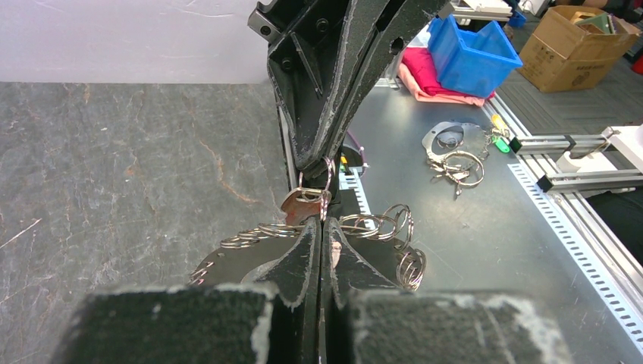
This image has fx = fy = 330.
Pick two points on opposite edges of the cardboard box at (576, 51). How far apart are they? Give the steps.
Physical size ≈ 66.6 cm
Edge pixels: (538, 26), (607, 71)
Size in pixels = √((607 - 538)² + (71 - 26)²) = 82 px
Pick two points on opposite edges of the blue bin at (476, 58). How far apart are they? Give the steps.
Physical size ≈ 23.3 cm
Edge pixels: (428, 51), (521, 64)
Size in pixels = √((521 - 428)² + (64 - 51)²) = 94 px
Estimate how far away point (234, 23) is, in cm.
69.1
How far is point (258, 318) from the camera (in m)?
0.032
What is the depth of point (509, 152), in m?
0.725
